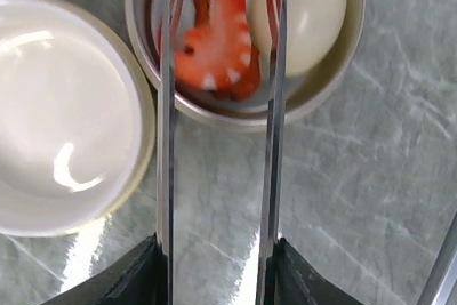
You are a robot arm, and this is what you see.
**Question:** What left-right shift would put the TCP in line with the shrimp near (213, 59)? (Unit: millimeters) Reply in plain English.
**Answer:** The off-center distance of the shrimp near (213, 59) from the gripper centerline is 7 millimeters to the left.

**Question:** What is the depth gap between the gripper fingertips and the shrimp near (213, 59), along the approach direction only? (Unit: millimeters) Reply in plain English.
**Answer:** Looking down the gripper's axis, the fingertips are behind the shrimp near (213, 59) by 105 millimeters.

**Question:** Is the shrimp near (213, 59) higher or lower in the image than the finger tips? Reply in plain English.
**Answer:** In the image, the shrimp near (213, 59) appears higher than the finger tips.

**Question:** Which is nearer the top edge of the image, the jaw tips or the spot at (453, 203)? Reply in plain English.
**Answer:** The spot at (453, 203) is closer to the top edge than the jaw tips.

